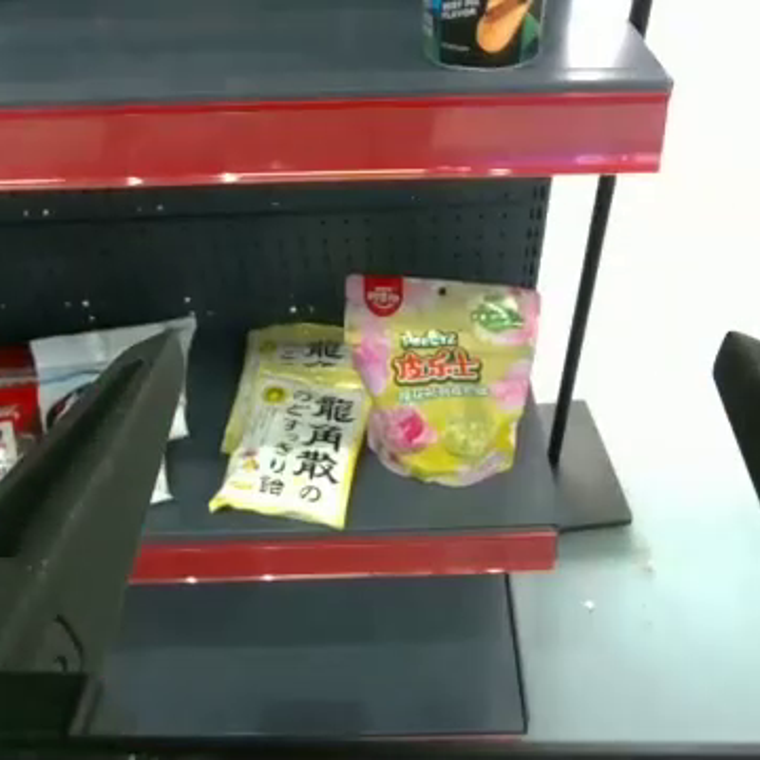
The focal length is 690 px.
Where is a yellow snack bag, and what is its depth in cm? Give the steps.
Pixel: (440, 334)
Edges: (360, 375), (528, 389)
Size in pixels = sqrt((528 - 360)**2 + (389 - 375)**2) = 169 px
Real size ~ 15.3 cm
Depth = focal length * real size / size in pixels = 690 * 15.3 / 169 = 62.5 cm
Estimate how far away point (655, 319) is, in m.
1.62
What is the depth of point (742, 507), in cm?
125.2
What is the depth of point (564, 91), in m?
0.35
